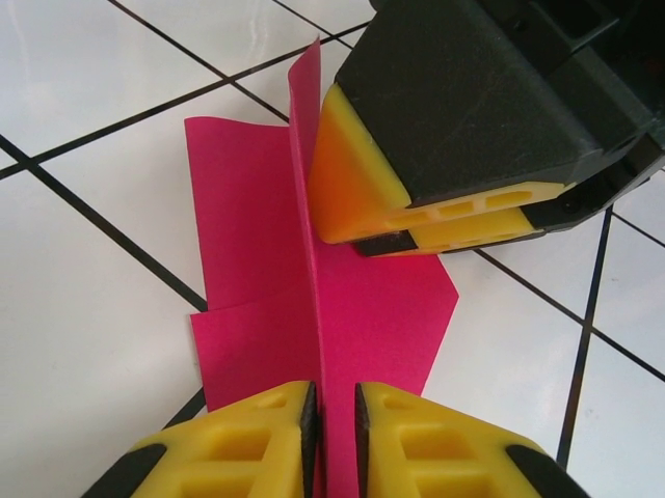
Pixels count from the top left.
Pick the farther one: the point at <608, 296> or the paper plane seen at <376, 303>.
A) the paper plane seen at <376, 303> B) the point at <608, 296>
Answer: B
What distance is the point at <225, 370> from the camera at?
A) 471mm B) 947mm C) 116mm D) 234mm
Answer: C
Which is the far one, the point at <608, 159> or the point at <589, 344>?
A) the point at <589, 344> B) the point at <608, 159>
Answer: A
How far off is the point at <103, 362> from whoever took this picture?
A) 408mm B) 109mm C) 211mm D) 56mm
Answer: B
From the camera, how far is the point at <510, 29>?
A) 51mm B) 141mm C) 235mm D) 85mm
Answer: D
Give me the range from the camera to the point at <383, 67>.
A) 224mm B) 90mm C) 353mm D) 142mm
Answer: B
